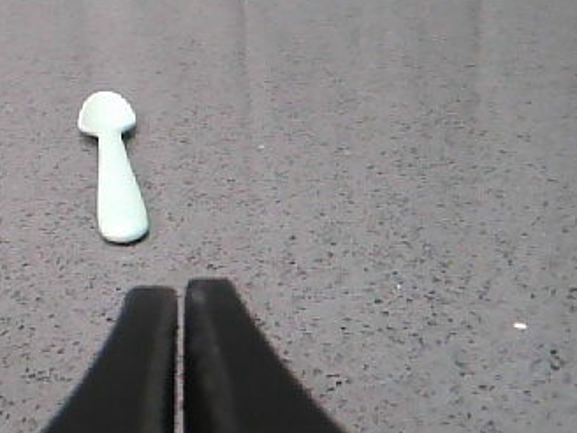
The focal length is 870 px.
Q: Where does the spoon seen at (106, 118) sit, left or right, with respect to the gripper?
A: Left
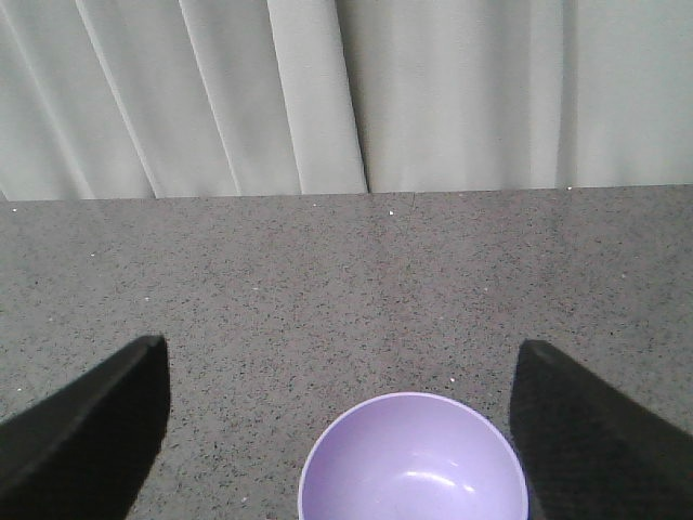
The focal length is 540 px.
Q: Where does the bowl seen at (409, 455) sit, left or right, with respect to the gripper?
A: Right
